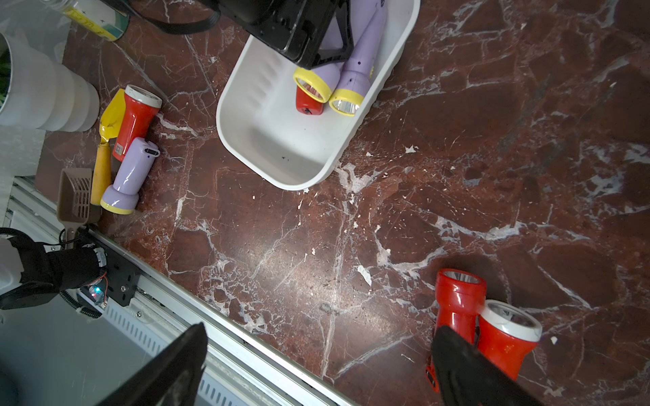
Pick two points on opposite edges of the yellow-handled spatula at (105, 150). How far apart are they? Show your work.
True size: about 19.4 cm
Edges: (95, 204), (117, 91)
Size in pixels = sqrt((117 - 95)^2 + (204 - 91)^2) = 115 px
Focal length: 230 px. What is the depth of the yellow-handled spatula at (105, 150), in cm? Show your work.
Depth = focal length * true size / size in pixels = 230 * 19.4 / 115 = 38.8 cm
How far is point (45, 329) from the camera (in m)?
0.480
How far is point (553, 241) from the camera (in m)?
0.244
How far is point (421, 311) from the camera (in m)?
0.279
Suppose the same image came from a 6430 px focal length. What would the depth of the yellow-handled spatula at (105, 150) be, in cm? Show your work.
Depth = focal length * true size / size in pixels = 6430 * 19.4 / 115 = 1084.7 cm
